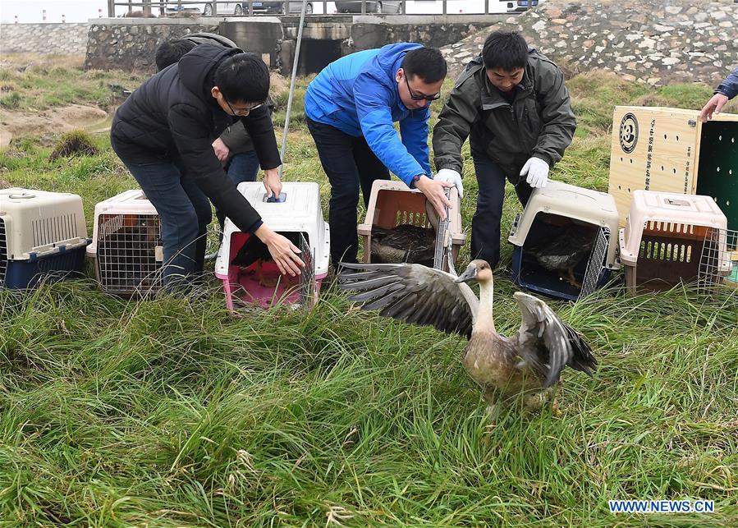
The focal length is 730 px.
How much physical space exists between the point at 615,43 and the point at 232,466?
13.9 m

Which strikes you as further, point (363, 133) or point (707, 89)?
point (707, 89)

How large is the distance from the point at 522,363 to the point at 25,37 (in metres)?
32.5

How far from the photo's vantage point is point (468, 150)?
744cm

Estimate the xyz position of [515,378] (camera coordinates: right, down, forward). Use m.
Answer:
(0.53, 0.41, 2.64)

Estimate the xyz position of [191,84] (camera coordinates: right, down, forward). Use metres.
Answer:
(-0.76, -0.77, 3.12)

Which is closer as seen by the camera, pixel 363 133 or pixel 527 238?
pixel 363 133

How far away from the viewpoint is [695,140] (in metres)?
4.42

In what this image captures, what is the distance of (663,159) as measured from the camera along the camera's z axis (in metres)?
4.64

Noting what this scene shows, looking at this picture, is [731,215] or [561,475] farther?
[731,215]

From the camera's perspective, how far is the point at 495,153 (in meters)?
4.26

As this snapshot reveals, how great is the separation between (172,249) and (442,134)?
1.63 meters

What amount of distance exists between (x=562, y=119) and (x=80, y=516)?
10.3ft

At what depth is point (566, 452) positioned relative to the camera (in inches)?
97.0

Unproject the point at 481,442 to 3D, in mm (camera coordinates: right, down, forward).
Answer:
(384, 608, 2482)

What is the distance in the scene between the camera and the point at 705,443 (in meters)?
2.63

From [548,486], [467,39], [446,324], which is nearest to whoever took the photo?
[548,486]

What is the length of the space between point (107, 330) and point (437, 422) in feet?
5.29

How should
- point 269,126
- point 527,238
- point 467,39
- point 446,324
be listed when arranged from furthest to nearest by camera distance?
point 467,39 → point 527,238 → point 269,126 → point 446,324

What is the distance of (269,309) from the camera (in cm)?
330

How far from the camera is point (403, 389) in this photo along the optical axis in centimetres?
280

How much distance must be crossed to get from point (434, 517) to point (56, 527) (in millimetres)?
1095

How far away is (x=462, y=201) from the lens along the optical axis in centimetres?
603
